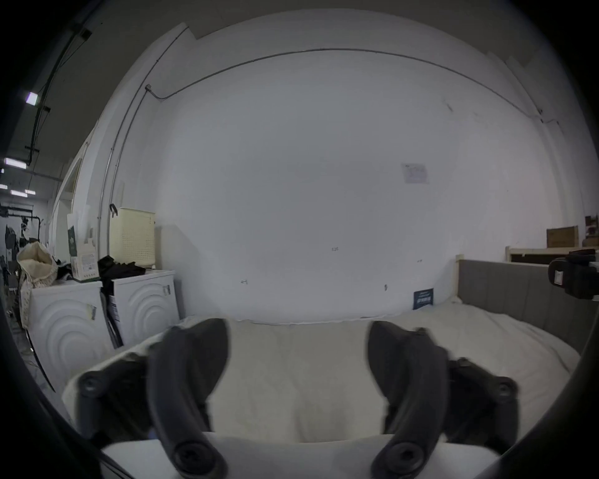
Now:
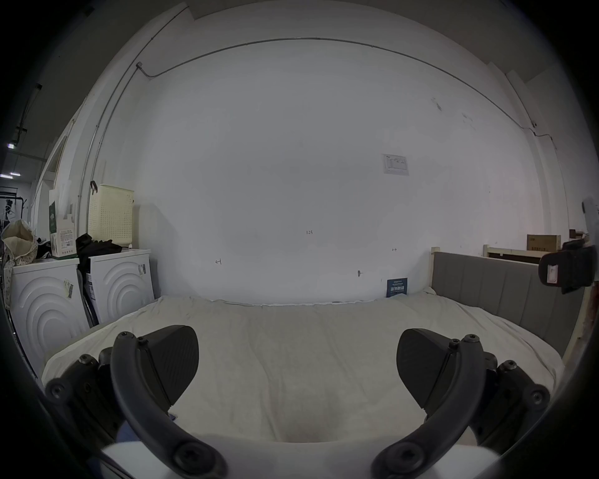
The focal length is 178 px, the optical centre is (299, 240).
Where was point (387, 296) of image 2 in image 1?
[414, 308]
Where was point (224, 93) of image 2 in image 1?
[237, 113]
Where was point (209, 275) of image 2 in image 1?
[235, 294]
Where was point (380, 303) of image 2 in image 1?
[406, 316]
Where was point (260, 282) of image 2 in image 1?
[287, 300]
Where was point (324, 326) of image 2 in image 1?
[354, 343]
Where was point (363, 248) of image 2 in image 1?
[388, 261]
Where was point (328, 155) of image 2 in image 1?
[348, 169]
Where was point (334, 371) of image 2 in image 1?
[367, 389]
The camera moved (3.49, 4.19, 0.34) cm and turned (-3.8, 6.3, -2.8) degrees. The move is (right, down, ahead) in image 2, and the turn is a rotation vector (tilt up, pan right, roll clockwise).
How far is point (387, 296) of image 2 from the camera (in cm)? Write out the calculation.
Match in image 1: (414, 308)
Lens distortion: too large to triangulate
Depth ≈ 115.9 cm
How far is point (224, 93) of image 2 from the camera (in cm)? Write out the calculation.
Match in image 1: (237, 113)
Lens distortion: too large to triangulate
Depth ≈ 114.3 cm
